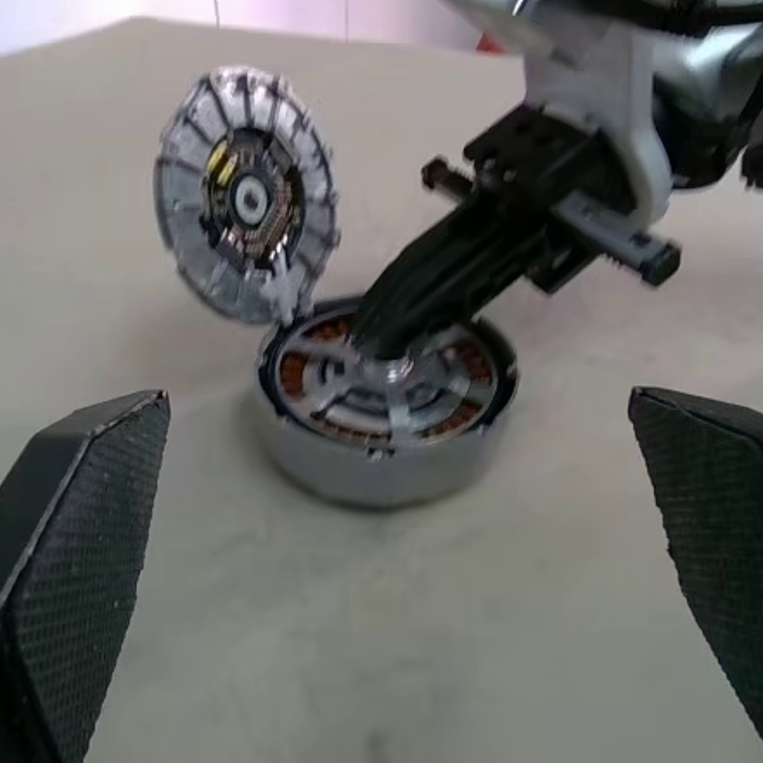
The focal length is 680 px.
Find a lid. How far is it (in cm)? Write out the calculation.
Pixel: (244, 184)
Endpoints: (240, 67), (251, 323)
Size in the image = sqrt((251 - 240)^2 + (323 - 67)^2) = 256 px
Physical size: about 8.7 cm
Depth = focal length * physical size / size in the image = 680 * 8.7 / 256 = 23.1 cm
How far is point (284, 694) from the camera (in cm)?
17.5
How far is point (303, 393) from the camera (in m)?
0.230
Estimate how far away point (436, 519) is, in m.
0.220
